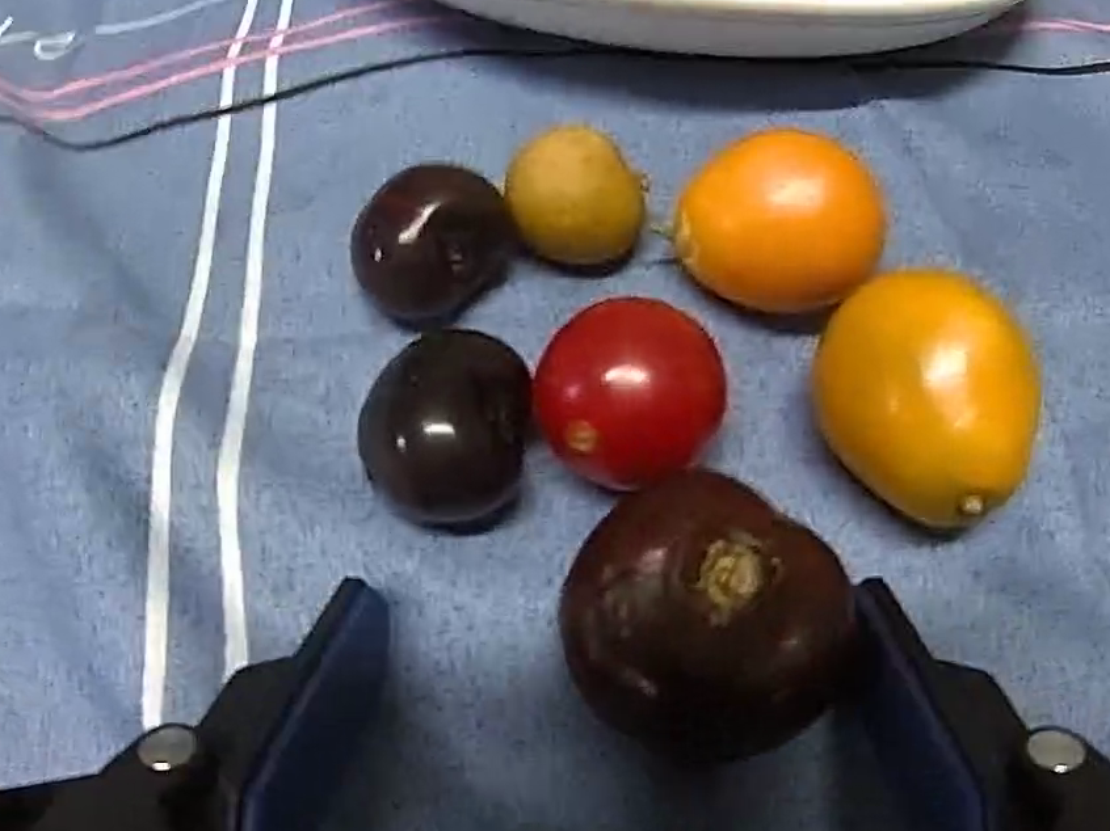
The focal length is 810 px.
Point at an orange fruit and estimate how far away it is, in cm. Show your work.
Position in the image: (781, 224)
Edge pixels: (679, 199), (883, 243)
Size in the image = √((883 - 679)² + (243 - 199)²) = 209 px
True size ≈ 3.8 cm
Depth = focal length × true size / size in the image = 810 × 3.8 / 209 = 14.7 cm
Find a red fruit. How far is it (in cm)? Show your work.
Position in the image: (627, 391)
Edge pixels: (561, 460), (697, 323)
Size in the image = √((697 - 561)² + (460 - 323)²) = 193 px
True size ≈ 2.9 cm
Depth = focal length × true size / size in the image = 810 × 2.9 / 193 = 12.2 cm
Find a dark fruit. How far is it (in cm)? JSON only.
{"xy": [709, 633], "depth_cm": 9.7}
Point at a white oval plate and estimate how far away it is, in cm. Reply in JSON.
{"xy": [627, 0], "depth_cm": 16.0}
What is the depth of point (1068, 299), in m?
0.16
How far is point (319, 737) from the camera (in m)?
0.09
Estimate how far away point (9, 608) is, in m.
0.11
